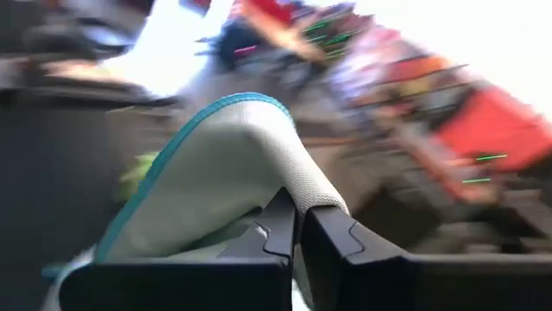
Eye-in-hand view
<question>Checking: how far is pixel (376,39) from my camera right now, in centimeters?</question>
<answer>Looks like 327 cm.</answer>
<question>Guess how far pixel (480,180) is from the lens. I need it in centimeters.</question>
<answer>The camera is 273 cm from pixel (480,180).</answer>
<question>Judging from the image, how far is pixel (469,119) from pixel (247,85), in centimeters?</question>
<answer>It comes to 251 cm.</answer>
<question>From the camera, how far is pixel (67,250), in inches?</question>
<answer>15 in or so.</answer>
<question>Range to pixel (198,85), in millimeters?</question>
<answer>2892 mm, roughly.</answer>
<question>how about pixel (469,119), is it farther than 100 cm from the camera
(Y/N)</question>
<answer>Y.</answer>
